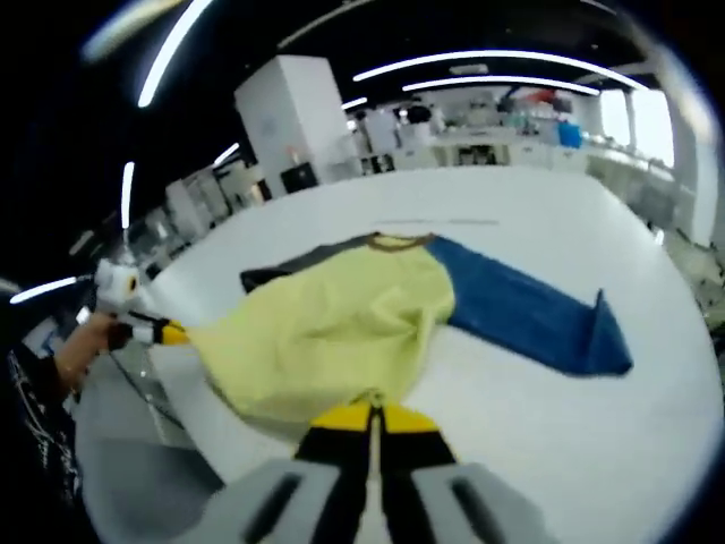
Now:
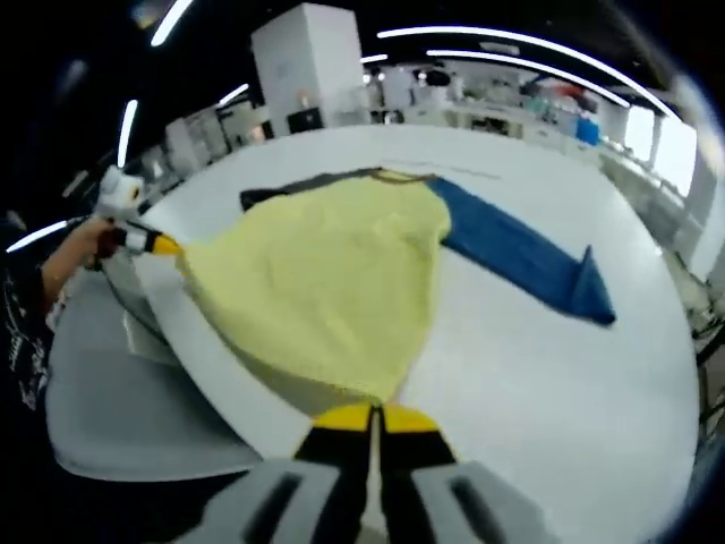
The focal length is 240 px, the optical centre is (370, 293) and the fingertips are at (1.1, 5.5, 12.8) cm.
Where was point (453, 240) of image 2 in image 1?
[458, 315]
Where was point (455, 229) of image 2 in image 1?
[459, 300]
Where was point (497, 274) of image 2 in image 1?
[506, 347]
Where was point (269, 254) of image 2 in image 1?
[275, 339]
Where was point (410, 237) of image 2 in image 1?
[412, 314]
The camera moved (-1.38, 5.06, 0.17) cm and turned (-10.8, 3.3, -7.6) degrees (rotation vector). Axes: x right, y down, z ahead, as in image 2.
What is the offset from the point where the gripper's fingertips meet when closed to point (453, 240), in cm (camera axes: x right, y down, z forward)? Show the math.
In image 1: (458, 315)
Lens distortion: too large to triangulate
Depth by eye ≈ 27.2 cm
Right of the camera ≈ 10.1 cm
Down from the camera ≈ -6.4 cm
From the fingertips = (right, down, depth) - fingertips = (10.1, -6.4, 27.2) - (1.1, 5.5, 12.8) = (9.0, -11.9, 14.4) cm
Is that point where the fingertips would close? no
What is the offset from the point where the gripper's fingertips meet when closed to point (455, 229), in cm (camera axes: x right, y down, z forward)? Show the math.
In image 1: (459, 300)
Lens distortion: too large to triangulate
Depth by eye ≈ 28.8 cm
Right of the camera ≈ 11.1 cm
Down from the camera ≈ -8.3 cm
From the fingertips = (right, down, depth) - fingertips = (11.1, -8.3, 28.8) - (1.1, 5.5, 12.8) = (10.0, -13.8, 16.0) cm
Is that point where the fingertips would close? no
